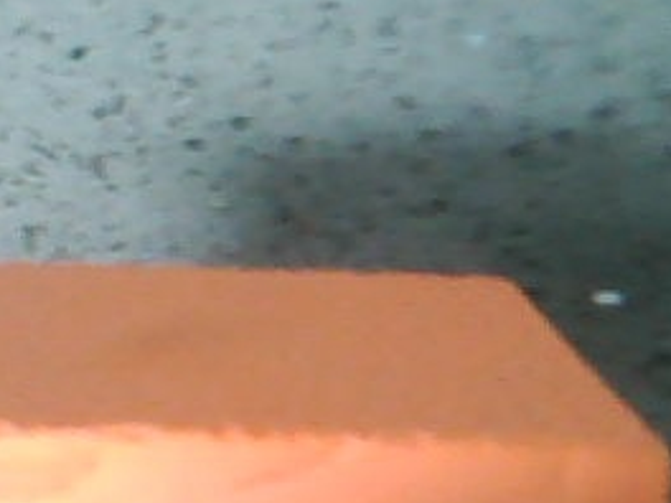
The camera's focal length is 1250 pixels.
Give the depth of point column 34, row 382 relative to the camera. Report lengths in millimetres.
The depth is 97mm.
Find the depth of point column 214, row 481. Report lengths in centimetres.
The camera is 8.8cm from point column 214, row 481.
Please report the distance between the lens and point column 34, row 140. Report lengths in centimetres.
Close to 18.7cm.
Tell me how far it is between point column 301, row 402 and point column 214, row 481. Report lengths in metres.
About 0.010m.
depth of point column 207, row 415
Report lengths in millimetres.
It's 91mm away.
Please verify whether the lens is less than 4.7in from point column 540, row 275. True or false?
False.
